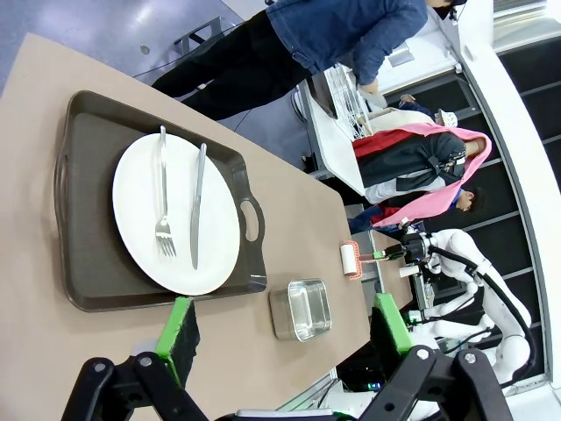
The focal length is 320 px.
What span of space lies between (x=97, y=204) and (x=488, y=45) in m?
5.152

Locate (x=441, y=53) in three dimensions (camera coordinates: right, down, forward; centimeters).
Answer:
(229.1, -230.1, 370.4)

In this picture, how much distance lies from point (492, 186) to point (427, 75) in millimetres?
1840

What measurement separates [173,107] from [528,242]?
184.30 inches

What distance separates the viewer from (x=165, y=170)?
0.462 m

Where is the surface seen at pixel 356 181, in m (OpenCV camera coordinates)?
(0.402, -0.176, 1.639)

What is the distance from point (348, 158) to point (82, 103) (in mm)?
1433

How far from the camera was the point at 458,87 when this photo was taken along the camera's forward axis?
152.97 inches

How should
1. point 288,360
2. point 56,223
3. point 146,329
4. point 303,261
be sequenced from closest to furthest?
point 56,223
point 146,329
point 288,360
point 303,261

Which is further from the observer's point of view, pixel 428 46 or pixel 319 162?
pixel 428 46

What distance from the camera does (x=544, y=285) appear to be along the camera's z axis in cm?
311.7

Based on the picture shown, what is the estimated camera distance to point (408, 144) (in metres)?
1.881

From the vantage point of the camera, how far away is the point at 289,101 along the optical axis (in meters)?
3.495

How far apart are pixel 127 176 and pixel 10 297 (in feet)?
0.740

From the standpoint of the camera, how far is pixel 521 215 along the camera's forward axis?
350.4 centimetres

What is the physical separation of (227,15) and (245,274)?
2876 mm

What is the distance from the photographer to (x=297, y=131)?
342.9 cm

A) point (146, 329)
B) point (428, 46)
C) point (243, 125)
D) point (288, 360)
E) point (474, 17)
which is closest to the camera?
point (146, 329)

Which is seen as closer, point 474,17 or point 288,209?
point 288,209

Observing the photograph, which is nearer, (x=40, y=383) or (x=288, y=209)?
(x=40, y=383)

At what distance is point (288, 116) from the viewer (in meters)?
3.330

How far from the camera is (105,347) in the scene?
12.30 inches

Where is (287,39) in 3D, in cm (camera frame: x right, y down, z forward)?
(2.7, -58.2, 94.3)
